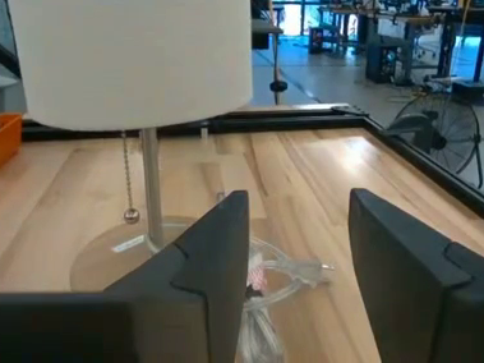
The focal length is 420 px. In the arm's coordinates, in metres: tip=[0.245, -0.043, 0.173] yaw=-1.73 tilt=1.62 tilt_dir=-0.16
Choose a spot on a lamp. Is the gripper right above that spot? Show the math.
Lamp: pixel (141, 18)
Going straight down, the gripper lands: below the image
Error right in the image ≈ -0.077 m
Error up in the image ≈ 0.130 m
Image right, in the arm's axes = (cos(yaw), sin(yaw)) = (cos(-1.73), sin(-1.73)) = (-0.159, -0.987)
Image up, in the arm's axes = (-sin(yaw), cos(yaw)) = (0.987, -0.159)
Move = error right · image right + error up · image up = -0.077 · (-0.159, -0.987) + 0.130 · (0.987, -0.159) = (0.141, 0.055) m
Goal = tip + move = (0.245, -0.043) + (0.141, 0.055) = (0.386, 0.012) m
Distance to move = √(0.141² + 0.055²) = 0.151 m
Lined up (within 0.02 m)? 0.151 ≥ 0.02, so no
